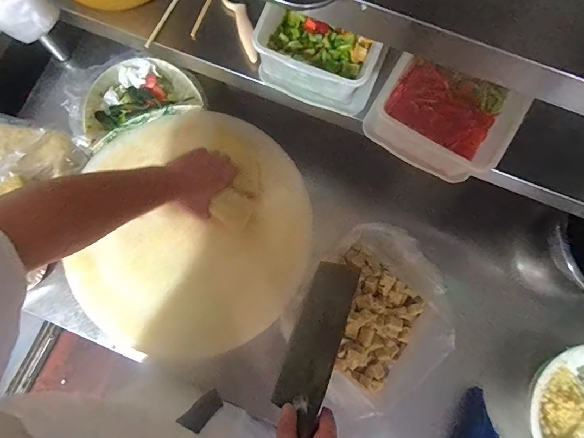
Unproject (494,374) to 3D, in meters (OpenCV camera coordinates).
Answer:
(0.439, 0.338, 0.821)

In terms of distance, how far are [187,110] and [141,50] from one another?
16.6cm

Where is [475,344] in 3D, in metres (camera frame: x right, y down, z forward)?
(0.428, 0.295, 0.877)

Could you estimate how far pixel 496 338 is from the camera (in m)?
0.850

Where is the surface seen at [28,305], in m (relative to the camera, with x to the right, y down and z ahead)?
(-0.538, 0.176, 0.695)

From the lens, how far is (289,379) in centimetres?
50.0

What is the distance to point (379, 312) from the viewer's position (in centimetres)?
68.5

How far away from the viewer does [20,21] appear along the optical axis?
53.5 cm

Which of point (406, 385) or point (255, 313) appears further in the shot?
point (255, 313)

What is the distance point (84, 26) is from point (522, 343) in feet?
3.579

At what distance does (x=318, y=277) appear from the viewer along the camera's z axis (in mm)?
549

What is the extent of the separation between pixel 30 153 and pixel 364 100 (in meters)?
0.635

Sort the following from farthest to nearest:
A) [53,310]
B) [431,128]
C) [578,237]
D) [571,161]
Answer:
[578,237] > [53,310] > [571,161] > [431,128]

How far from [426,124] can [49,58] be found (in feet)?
2.633

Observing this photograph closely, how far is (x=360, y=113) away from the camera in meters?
0.555

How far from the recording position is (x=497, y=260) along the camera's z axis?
896 mm

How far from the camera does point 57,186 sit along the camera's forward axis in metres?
0.400

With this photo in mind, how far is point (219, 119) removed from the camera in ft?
2.305

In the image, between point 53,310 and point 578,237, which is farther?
point 578,237

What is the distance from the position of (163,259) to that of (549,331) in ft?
2.646

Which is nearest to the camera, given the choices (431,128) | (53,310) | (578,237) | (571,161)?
(431,128)

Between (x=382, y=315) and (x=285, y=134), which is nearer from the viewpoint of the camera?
(x=382, y=315)

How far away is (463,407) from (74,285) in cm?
77.6
